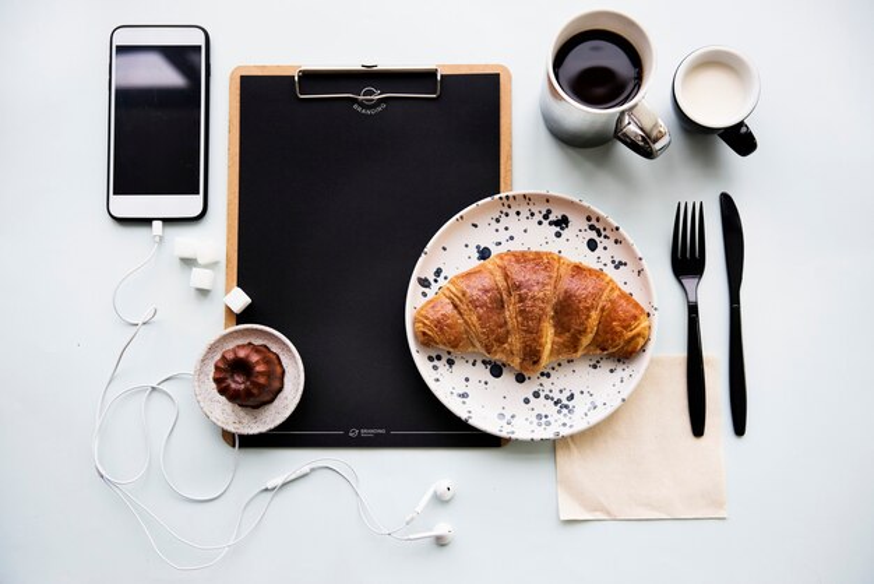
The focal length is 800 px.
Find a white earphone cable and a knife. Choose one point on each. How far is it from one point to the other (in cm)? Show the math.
White earphone cable: at (224, 489), depth ≈ 62.2 cm
Knife: at (733, 299), depth ≈ 62.4 cm
Gap in the image plane ≈ 42.3 cm
Depth gap = 62.4 − 62.2 = 0.2 cm
Straight-line distance = √(gap in the image plane² + depth gap²) = √(42.3² + 0.2²) = 42.3 cm
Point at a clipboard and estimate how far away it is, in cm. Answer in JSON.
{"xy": [356, 231], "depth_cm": 63.2}
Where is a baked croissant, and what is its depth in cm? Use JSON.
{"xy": [534, 313], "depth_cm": 57.8}
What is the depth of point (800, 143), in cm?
64.4
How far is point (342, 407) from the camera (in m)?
0.622
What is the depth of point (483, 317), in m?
0.586
